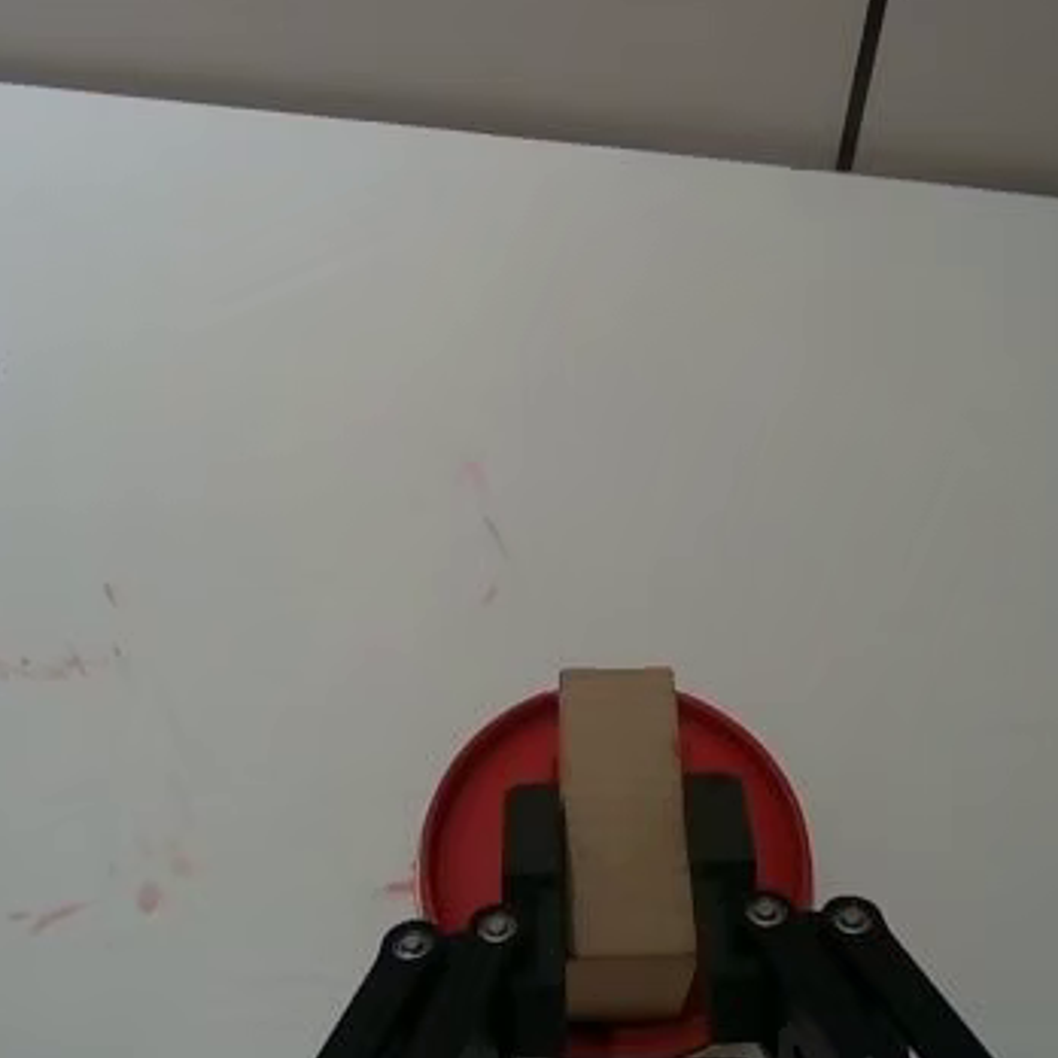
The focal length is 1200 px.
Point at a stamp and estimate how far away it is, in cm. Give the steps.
Location: (621, 831)
Endpoints: (566, 847), (684, 842)
Size in the image = sqrt((684 - 566)^2 + (847 - 842)^2) = 118 px
True size: about 1.6 cm
Depth = focal length * true size / size in the image = 1200 * 1.6 / 118 = 16.3 cm
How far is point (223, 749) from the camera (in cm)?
22.8
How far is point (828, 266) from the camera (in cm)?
30.7
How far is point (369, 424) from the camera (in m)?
0.269
